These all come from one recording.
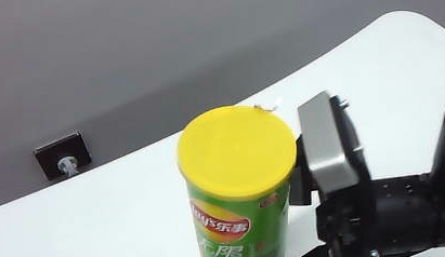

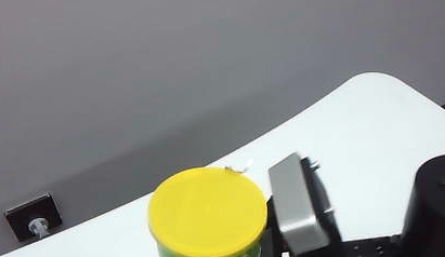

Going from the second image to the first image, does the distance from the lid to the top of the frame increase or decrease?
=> decrease
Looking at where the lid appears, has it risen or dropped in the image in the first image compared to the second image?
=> risen
